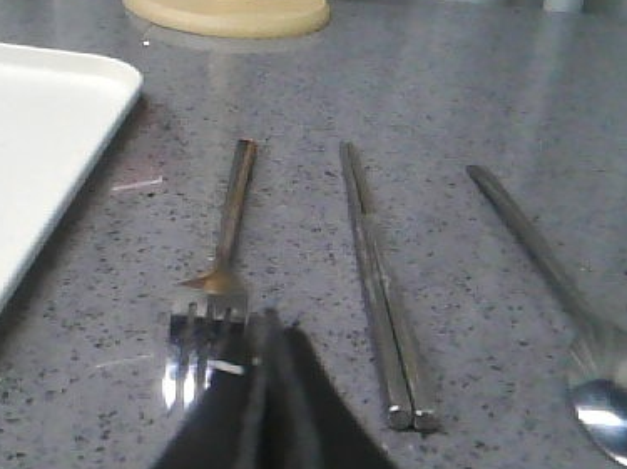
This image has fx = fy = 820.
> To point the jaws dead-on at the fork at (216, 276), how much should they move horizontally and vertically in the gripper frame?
Left: 0.016 m, down: 0.060 m
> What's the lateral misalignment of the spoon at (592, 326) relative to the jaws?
Right: 0.110 m
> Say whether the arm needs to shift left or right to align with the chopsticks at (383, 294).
Right
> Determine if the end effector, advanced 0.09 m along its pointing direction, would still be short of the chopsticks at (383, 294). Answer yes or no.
Yes
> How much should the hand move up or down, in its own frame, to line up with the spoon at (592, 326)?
Down: 0.075 m
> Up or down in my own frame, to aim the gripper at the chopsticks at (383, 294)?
Down
